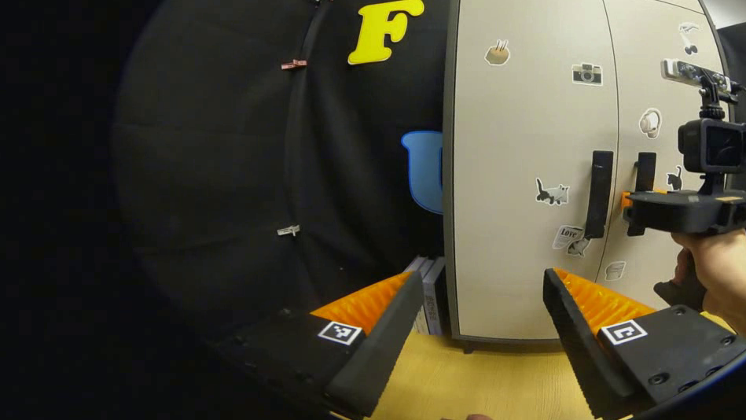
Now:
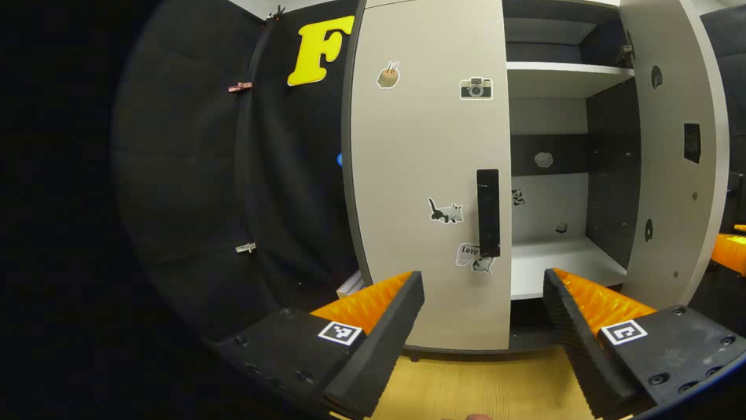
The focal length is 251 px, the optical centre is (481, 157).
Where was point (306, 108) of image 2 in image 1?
[368, 89]
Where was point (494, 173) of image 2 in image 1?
[608, 155]
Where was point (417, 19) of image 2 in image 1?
[522, 1]
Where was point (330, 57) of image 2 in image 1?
[396, 37]
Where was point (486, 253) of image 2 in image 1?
[590, 235]
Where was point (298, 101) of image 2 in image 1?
[359, 81]
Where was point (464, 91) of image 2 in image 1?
[576, 75]
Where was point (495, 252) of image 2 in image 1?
[599, 233]
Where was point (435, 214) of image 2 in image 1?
[541, 195]
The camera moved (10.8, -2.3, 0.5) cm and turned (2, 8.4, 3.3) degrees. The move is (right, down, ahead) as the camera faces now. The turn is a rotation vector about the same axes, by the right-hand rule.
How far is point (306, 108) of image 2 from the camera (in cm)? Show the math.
In image 1: (368, 89)
Lens distortion: too large to triangulate
Depth by eye ≈ 73.8 cm
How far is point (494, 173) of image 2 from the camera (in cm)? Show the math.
In image 1: (608, 155)
Lens distortion: too large to triangulate
Depth by eye ≈ 32.8 cm
